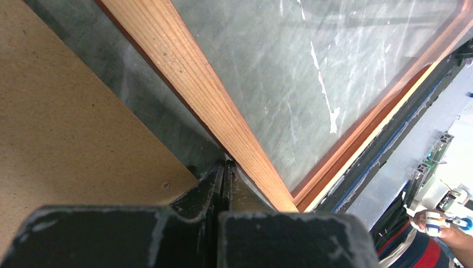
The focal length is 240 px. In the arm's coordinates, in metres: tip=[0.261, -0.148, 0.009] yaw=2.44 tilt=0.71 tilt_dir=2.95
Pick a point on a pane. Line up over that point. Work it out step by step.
Pane: at (76, 19)
Going straight down, the gripper lands at: (223, 161)
Gap right in the picture ≈ -0.056 m
Gap up in the picture ≈ 0.085 m
Picture right, in the arm's axes = (cos(yaw), sin(yaw)) = (cos(2.44), sin(2.44)) = (-0.764, 0.645)
Picture up, in the arm's axes = (-sin(yaw), cos(yaw)) = (-0.645, -0.764)
Move = gap right · picture right + gap up · picture up = -0.056 · (-0.764, 0.645) + 0.085 · (-0.645, -0.764) = (-0.012, -0.101) m
New position = tip + move = (0.261, -0.148) + (-0.012, -0.101) = (0.249, -0.249) m
Distance to move = √((-0.012)² + (-0.101)²) = 0.102 m
Lined up to begin with (within 0.02 m)? 0.102 ≥ 0.02, so no
